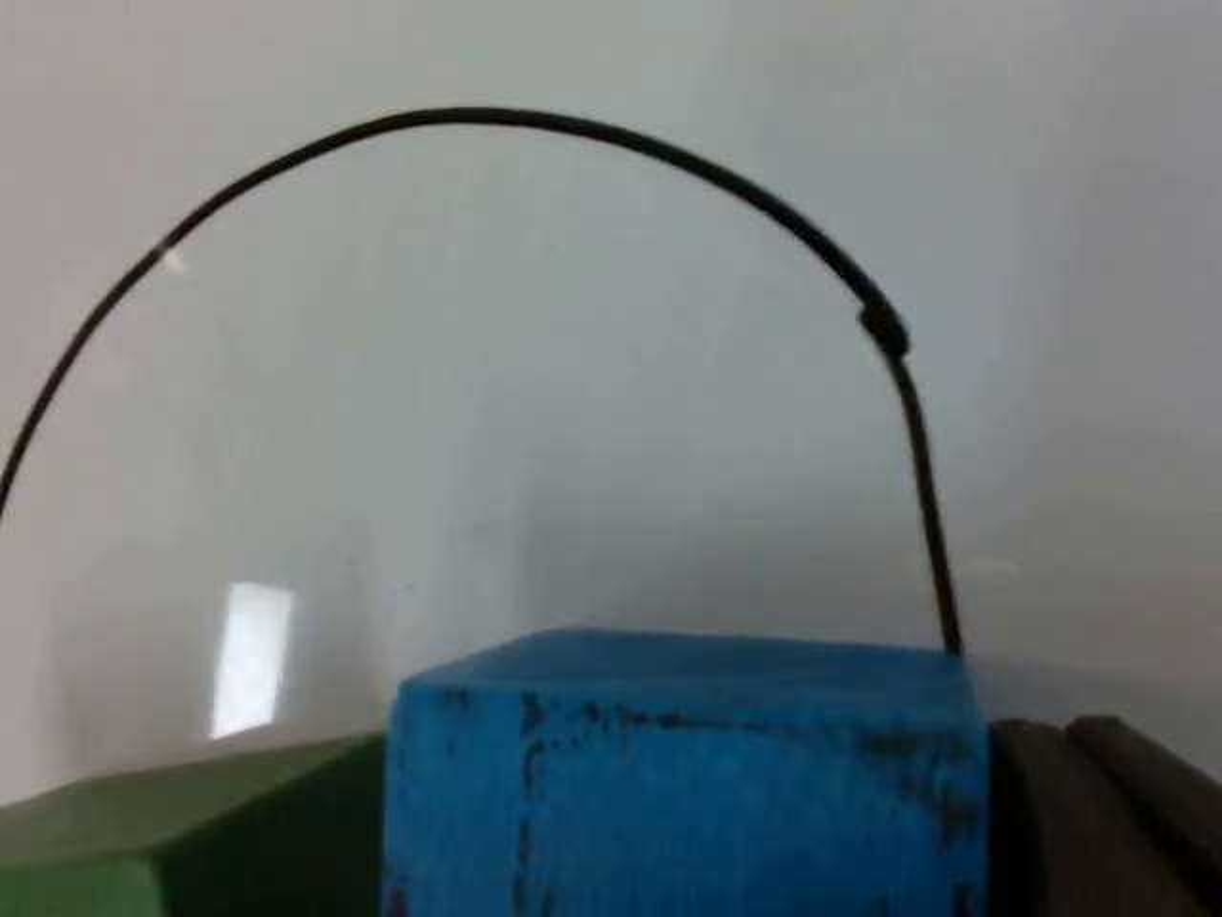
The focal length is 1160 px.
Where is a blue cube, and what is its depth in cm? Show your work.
Pixel: (579, 772)
Endpoints: (388, 773), (988, 773)
Apparent size = 988 - 388 = 600 px
Real size ≈ 5.2 cm
Depth = focal length · real size / apparent size = 1160 · 5.2 / 600 = 10.1 cm
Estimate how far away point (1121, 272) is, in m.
0.140
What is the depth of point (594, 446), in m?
0.157
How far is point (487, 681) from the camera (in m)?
0.111
